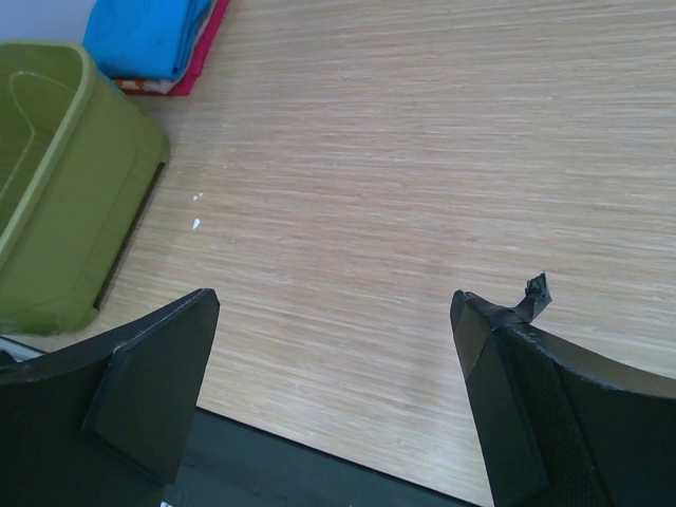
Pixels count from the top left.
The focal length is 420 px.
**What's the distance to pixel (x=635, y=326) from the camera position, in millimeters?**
Maybe 362 mm.

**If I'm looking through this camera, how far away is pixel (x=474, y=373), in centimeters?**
About 12.9 cm from the camera.

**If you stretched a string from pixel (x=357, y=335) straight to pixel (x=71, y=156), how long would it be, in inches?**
Somewhere around 15.3 in.

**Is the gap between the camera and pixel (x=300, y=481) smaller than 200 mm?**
No

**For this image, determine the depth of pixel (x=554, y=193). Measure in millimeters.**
I'd estimate 420 mm.

